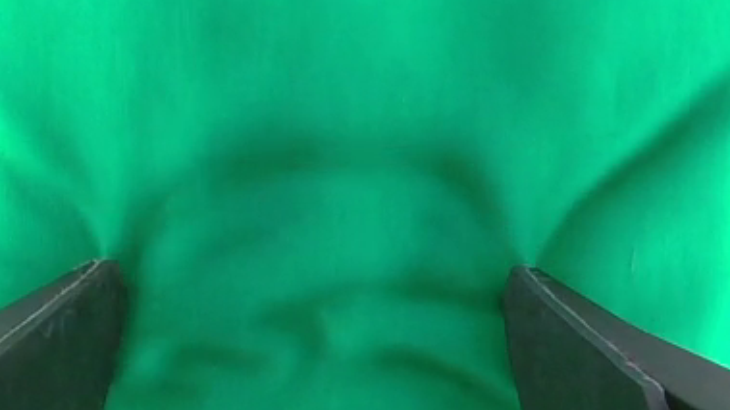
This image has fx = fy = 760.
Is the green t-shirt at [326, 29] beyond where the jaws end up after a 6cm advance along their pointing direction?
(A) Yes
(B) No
(B)
